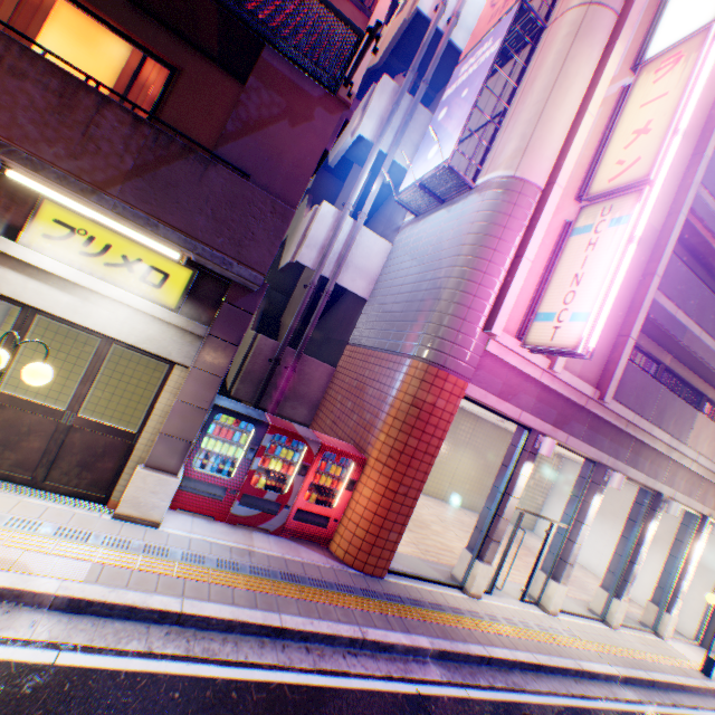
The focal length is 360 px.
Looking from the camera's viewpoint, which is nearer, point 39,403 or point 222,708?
point 222,708

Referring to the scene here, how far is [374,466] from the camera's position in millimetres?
7609

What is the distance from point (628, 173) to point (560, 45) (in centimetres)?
378

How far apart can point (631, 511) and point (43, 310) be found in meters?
15.5

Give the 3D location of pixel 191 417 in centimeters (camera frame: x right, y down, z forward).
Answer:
(-273, 98, 588)

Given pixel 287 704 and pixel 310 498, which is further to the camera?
pixel 310 498

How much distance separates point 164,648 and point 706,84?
16.6 meters

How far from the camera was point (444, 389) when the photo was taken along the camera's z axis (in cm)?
755

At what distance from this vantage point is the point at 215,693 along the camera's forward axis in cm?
391

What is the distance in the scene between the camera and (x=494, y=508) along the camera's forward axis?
8750mm

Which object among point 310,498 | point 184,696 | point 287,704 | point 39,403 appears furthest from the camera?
point 310,498

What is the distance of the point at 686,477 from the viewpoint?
36.6 feet

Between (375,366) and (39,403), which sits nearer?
(39,403)

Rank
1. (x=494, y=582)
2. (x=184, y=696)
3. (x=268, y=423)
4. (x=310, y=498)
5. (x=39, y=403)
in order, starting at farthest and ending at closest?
(x=494, y=582), (x=310, y=498), (x=268, y=423), (x=39, y=403), (x=184, y=696)

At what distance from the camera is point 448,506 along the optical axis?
16.4 m

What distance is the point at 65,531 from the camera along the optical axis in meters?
4.90

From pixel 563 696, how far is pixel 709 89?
14881 mm

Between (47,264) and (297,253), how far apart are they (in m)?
7.43

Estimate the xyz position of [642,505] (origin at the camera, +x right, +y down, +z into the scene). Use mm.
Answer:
(8783, 4555, 11000)

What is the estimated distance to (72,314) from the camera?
5.14 metres

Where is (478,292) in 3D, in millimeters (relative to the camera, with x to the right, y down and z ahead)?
(2600, -1402, 7668)

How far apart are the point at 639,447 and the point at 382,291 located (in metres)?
8.64

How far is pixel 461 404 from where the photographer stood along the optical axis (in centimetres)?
1479
